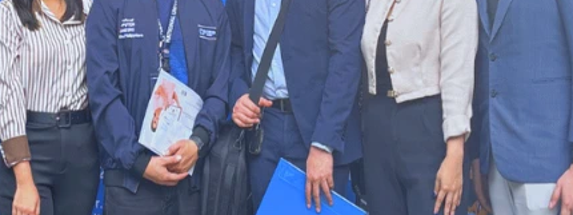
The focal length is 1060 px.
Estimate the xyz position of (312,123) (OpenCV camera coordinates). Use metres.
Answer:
(0.09, 0.05, 3.56)

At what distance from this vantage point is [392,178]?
11.7 feet

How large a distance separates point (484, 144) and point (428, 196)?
254mm

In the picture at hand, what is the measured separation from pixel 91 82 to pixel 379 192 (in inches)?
40.6

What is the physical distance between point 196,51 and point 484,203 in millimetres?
1105

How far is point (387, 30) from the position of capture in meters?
3.55

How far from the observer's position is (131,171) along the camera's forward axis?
351 centimetres

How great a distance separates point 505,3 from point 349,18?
51 cm

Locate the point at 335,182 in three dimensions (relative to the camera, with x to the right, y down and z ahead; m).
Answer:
(0.17, 0.26, 3.65)

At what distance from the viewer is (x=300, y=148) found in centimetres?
359

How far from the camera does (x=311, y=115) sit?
3.56 meters

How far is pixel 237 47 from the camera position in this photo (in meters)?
3.73

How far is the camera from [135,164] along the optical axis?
3.48 meters

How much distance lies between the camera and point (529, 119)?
3.39 metres

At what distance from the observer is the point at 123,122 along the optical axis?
3.44 meters

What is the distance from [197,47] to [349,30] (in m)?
0.52

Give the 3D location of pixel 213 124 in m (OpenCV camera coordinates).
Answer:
(-0.24, 0.06, 3.52)

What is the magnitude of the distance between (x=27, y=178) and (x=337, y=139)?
40.5 inches
